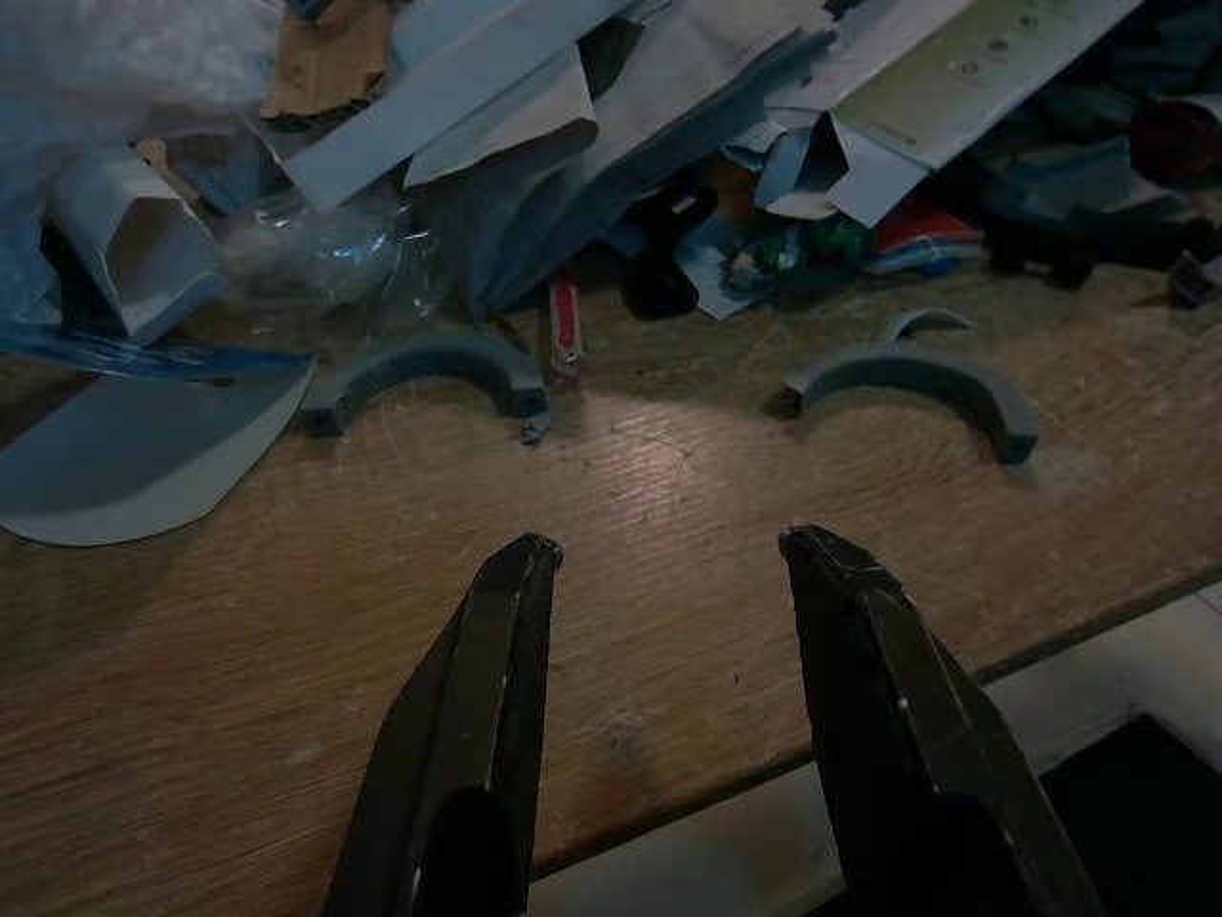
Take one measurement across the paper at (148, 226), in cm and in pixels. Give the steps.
Actual size ≈ 3.0 cm
Edge pixels: (87, 267), (184, 203)
Apparent size = √((184 - 87)² + (267 - 203)²) = 116 px
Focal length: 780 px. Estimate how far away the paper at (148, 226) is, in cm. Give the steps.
Depth = focal length · actual size / apparent size = 780 · 3.0 / 116 = 20.2 cm
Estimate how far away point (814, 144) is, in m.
0.254
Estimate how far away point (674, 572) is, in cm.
16.8
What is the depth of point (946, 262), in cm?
26.1
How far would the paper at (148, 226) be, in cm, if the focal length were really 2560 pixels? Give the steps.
Depth = focal length · actual size / apparent size = 2560 · 3.0 / 116 = 66.2 cm
